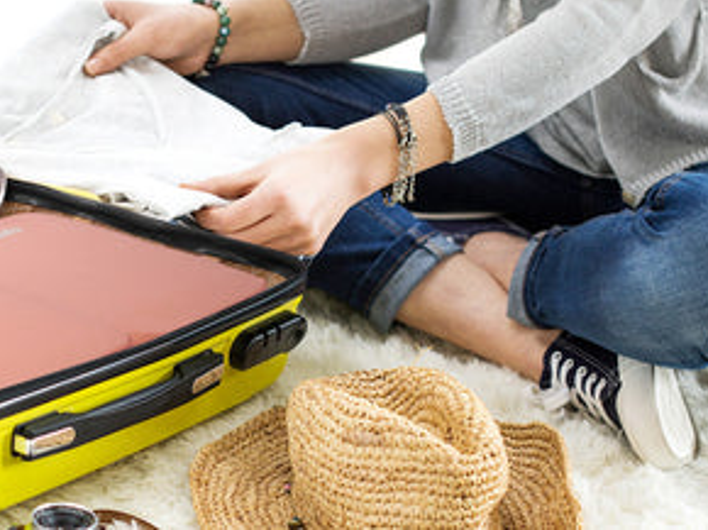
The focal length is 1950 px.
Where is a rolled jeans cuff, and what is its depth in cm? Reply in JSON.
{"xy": [408, 279], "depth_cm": 185.1}
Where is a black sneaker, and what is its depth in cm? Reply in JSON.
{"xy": [621, 399], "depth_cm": 169.5}
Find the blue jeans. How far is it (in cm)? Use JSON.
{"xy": [587, 230], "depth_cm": 177.0}
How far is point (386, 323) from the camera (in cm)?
187.1
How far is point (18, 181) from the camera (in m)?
1.801
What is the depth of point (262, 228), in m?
1.695
